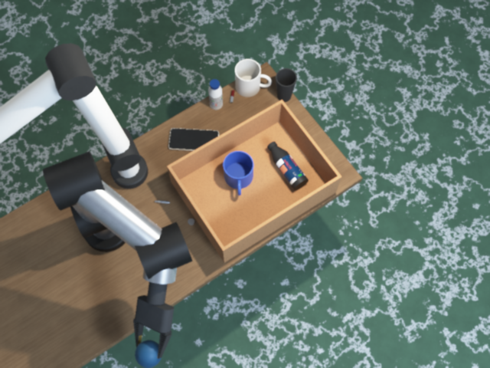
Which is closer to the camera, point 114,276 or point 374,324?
point 114,276

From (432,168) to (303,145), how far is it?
1.086 m

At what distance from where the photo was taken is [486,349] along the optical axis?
2.478 meters

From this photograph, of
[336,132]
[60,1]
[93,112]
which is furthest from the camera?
[60,1]

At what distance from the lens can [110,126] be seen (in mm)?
1589

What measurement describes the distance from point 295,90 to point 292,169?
1.135 metres

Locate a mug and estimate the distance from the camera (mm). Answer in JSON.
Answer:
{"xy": [238, 170], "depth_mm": 1919}

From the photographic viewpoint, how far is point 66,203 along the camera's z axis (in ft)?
4.696

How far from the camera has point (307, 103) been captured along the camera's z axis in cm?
289.9

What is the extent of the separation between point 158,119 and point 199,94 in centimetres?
22.7

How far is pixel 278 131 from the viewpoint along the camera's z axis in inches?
77.77

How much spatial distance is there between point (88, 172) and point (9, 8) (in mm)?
2048

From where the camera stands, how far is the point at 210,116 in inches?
78.70

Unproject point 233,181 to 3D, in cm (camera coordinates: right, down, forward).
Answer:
(-3.3, -0.8, 184.9)

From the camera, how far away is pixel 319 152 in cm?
181.9

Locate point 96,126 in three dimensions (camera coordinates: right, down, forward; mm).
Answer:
(-369, -143, 1558)

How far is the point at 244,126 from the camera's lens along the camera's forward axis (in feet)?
6.116

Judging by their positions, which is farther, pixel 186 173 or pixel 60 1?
pixel 60 1
